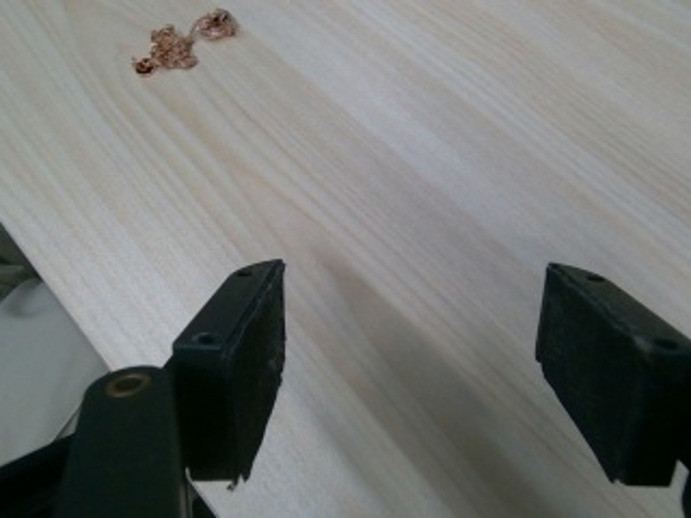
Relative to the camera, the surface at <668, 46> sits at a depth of 137 mm.
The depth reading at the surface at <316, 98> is 155 mm.
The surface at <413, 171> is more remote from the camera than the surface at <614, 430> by 70 mm.
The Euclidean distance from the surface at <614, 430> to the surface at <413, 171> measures 91 mm.
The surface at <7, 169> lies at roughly 167 mm from the camera.
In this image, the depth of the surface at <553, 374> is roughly 89 mm.
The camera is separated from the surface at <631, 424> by 67 mm.
